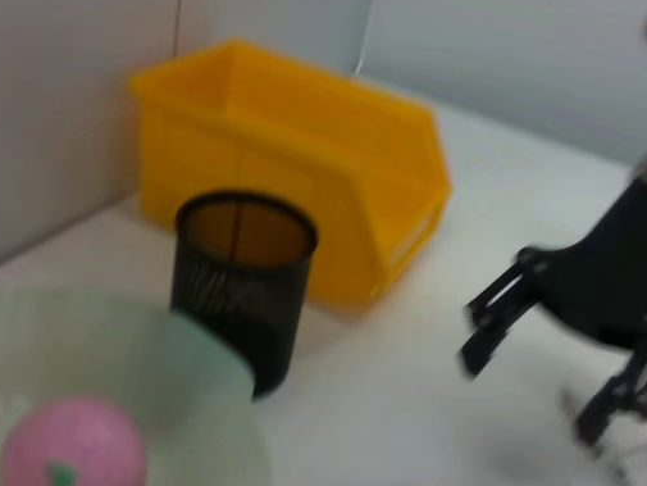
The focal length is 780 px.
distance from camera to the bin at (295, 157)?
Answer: 50.7 cm.
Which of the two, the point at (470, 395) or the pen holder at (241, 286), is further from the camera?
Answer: The point at (470, 395).
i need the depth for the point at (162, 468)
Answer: 41.2 cm.
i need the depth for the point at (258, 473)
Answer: 36.3 cm.
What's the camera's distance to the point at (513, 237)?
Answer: 69.5 cm.
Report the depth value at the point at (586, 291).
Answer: 41.2 cm.
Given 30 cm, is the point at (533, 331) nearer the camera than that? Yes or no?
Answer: No.
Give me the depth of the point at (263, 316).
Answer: 43.5 cm.
